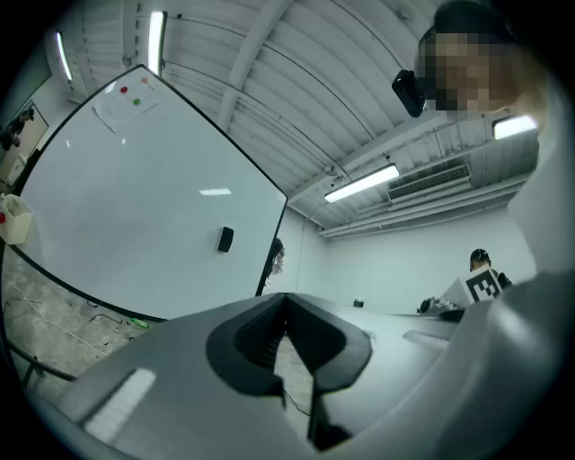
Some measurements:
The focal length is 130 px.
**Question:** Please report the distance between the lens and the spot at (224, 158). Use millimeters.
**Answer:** 542 mm.

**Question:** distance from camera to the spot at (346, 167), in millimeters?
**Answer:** 1635 mm.

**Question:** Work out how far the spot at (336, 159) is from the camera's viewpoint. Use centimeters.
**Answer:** 175.4 cm.

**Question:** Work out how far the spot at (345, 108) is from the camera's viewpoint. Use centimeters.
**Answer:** 111.1 cm.

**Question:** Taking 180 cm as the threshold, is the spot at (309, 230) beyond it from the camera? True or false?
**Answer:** True.

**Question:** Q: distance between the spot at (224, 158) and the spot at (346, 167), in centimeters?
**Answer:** 160.7 cm.

